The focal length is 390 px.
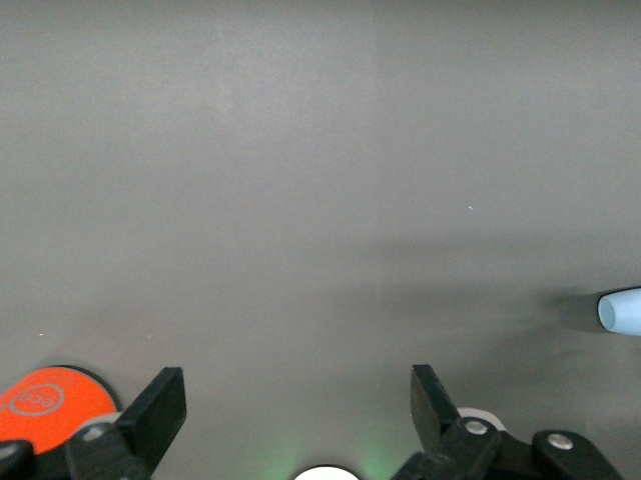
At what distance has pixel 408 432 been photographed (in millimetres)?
670

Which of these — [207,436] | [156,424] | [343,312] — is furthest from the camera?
[207,436]

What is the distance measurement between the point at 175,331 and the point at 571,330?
638mm

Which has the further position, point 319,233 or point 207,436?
point 207,436

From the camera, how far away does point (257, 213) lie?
0.581 m

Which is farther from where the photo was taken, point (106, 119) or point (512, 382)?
point (512, 382)

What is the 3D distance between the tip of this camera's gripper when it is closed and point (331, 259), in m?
0.433

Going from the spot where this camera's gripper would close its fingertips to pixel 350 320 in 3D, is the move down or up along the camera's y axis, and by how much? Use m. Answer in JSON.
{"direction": "down", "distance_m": 0.059}

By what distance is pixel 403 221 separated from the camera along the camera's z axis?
57.7 cm

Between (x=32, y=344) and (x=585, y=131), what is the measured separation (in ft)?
3.034

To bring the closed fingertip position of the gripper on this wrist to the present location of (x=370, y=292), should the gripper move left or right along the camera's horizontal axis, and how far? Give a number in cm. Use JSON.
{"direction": "right", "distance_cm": 8.3}

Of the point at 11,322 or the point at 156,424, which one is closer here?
the point at 156,424

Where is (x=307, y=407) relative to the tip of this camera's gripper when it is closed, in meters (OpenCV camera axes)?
(-0.017, 0.218, 0.499)

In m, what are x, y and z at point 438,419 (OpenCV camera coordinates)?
(0.034, 0.052, 0.115)

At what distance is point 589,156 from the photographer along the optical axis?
1.793ft

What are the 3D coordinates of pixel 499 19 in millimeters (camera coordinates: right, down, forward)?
(231, -297, 506)

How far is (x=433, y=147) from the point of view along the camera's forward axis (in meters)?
0.549

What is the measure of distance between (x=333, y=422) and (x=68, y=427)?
40.6cm

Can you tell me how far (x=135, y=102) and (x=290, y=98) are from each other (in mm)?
221

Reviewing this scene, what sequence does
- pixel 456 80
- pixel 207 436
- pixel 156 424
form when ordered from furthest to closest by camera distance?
1. pixel 207 436
2. pixel 456 80
3. pixel 156 424

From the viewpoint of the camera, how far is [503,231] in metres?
0.577

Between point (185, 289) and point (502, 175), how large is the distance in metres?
0.510

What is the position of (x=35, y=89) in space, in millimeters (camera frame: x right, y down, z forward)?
(-409, -220, 546)

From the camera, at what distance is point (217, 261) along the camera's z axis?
1.976 feet

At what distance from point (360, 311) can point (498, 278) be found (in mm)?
219

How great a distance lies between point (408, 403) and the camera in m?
0.655

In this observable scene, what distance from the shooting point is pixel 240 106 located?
543 millimetres
